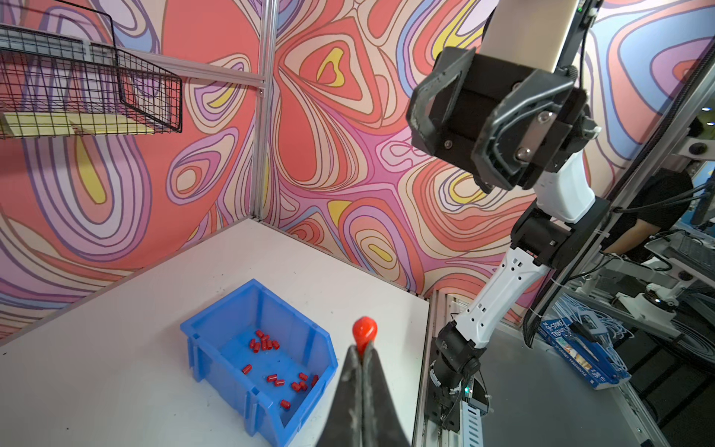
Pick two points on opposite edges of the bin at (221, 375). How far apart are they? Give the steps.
Physical size ≈ 25.5 cm
Opposite edges: (197, 314), (316, 404)
Size in the image = √((316 - 197)² + (404 - 314)²) = 149 px
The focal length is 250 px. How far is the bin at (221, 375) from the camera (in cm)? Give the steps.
Depth = focal length × physical size / size in the image = 250 × 25.5 / 149 = 42.8 cm
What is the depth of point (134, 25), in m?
0.478
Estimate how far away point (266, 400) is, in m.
0.357
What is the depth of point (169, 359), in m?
0.476
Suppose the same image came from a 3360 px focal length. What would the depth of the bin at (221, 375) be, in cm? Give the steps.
Depth = focal length × physical size / size in the image = 3360 × 25.5 / 149 = 575.0 cm
